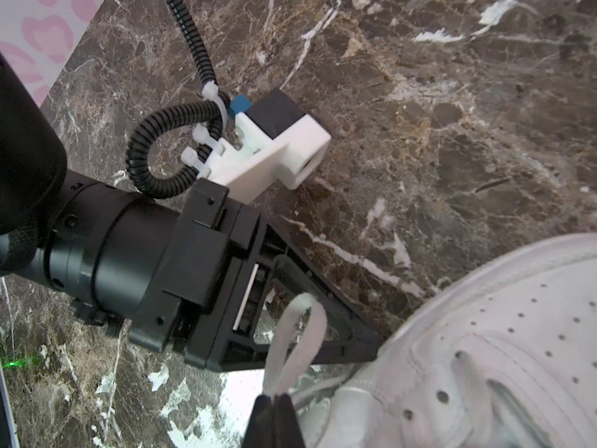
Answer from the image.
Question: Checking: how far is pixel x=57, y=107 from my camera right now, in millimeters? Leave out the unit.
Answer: 394

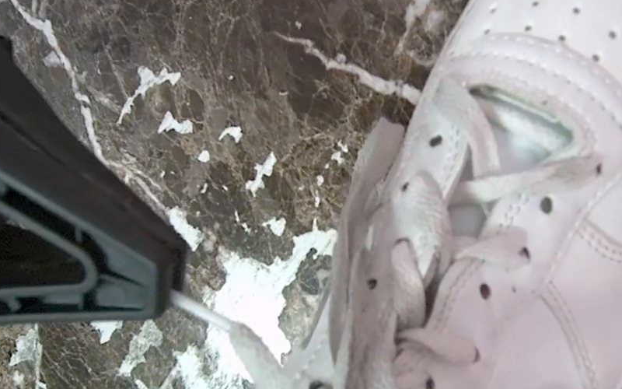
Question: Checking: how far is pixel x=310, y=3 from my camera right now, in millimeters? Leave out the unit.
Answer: 240

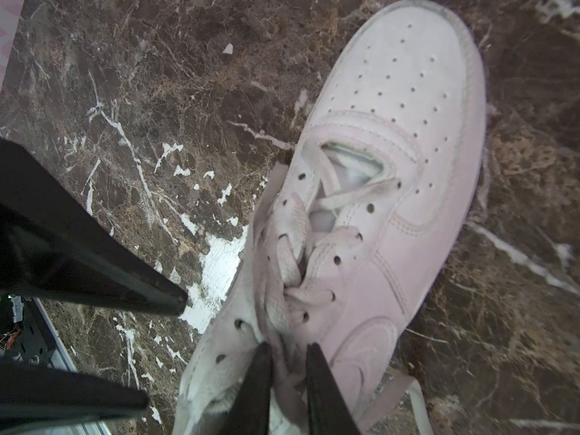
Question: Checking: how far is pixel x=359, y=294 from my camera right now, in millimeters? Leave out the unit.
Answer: 106

